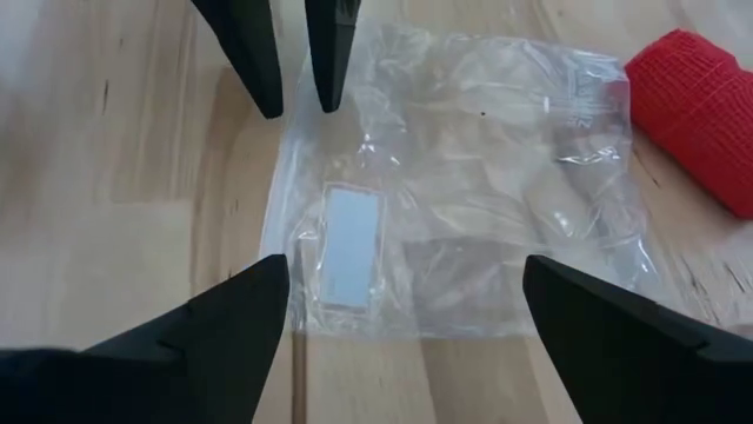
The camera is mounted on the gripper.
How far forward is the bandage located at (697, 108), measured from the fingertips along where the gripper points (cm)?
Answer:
9.0
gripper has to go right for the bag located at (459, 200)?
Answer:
yes
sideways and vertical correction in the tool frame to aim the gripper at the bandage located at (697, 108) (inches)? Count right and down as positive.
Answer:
[5.7, -1.5]
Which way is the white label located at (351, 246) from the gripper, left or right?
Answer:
left
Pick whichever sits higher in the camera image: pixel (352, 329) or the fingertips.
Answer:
the fingertips
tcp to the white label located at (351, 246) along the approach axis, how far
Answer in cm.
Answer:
4.3
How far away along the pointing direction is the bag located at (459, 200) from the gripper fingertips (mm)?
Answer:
66
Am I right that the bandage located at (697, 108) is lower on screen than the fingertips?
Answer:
no
